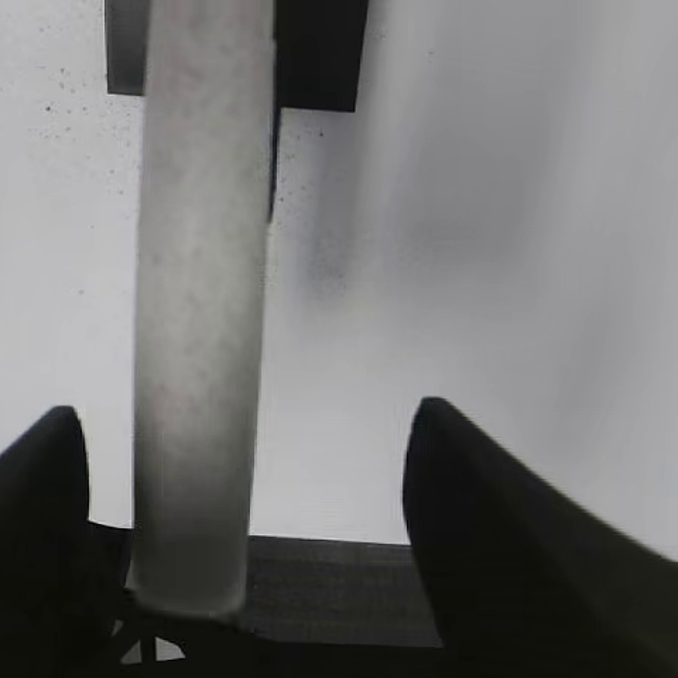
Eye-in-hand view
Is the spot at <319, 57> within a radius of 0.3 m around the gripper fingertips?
Yes
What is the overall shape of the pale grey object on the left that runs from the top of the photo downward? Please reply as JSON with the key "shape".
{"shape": "long, narrow rectangle"}
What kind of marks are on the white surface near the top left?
Small dark specks
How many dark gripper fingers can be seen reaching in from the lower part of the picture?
There are two dark gripper fingers.
